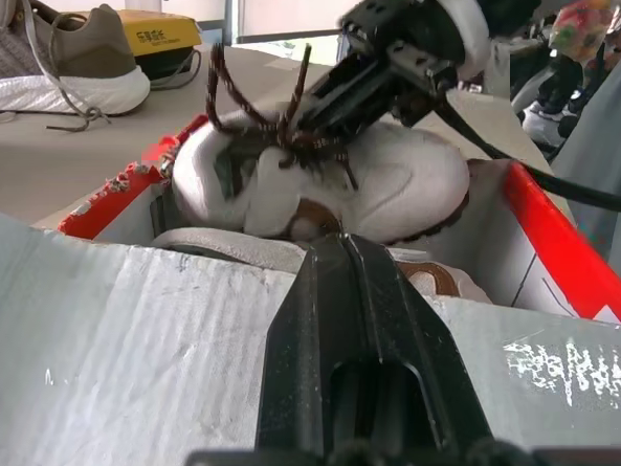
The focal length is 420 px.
The surface at column 269, row 376 and the surface at column 281, row 283 are 0.05 m apart.
Of the surface at column 269, row 376 and the surface at column 415, row 44, the one nearer the lens is the surface at column 269, row 376.
Relative to the camera, the surface at column 361, row 45 sits at a depth of 0.19 m.
The range from the camera to the surface at column 281, row 283 is 0.11 m.
